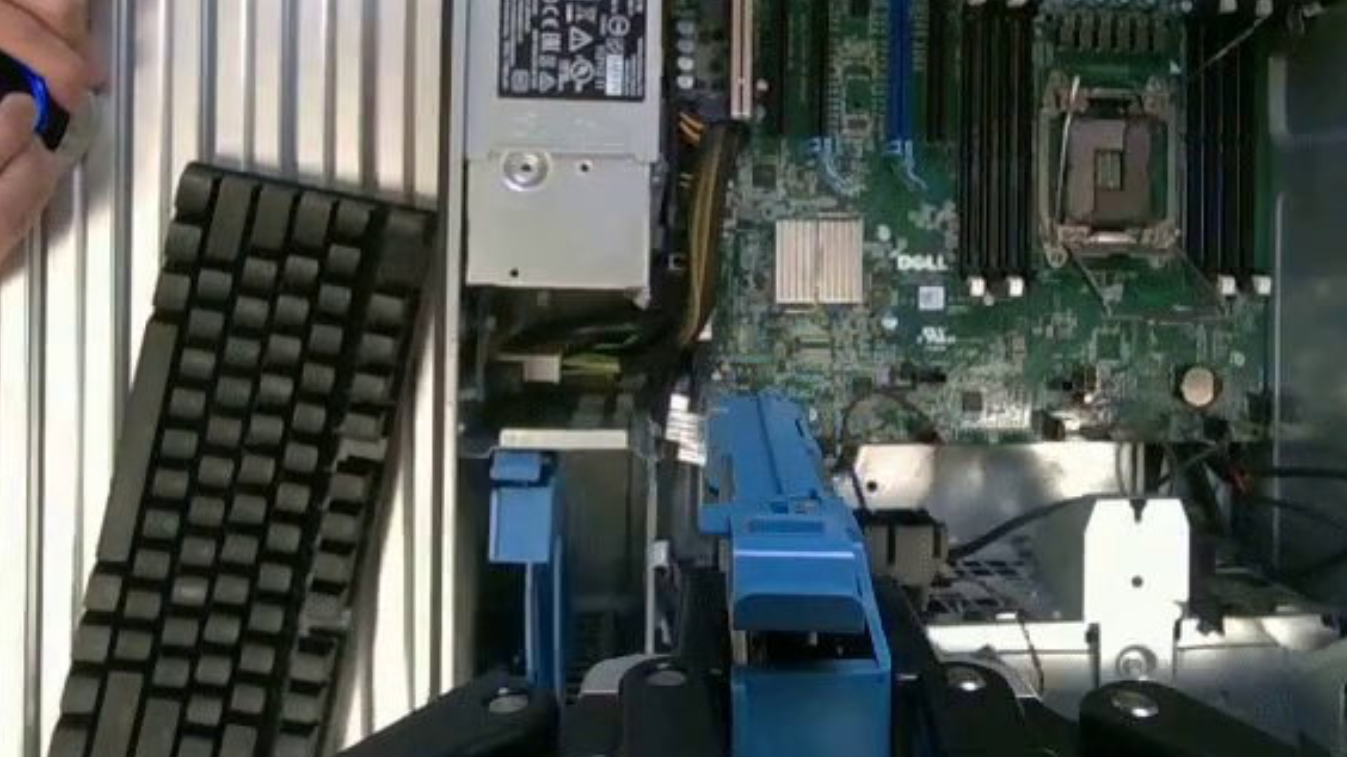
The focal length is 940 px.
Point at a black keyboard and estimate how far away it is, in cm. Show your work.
Location: (244, 471)
Edges: (112, 476), (369, 534)
Span in pixels = √((369 - 112)² + (534 - 476)²) = 263 px
Physical span ≈ 12.1 cm
Depth = focal length × physical span / span in pixels = 940 × 12.1 / 263 = 43.2 cm
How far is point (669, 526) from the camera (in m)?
0.452
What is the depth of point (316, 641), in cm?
43.5
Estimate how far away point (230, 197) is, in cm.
43.8
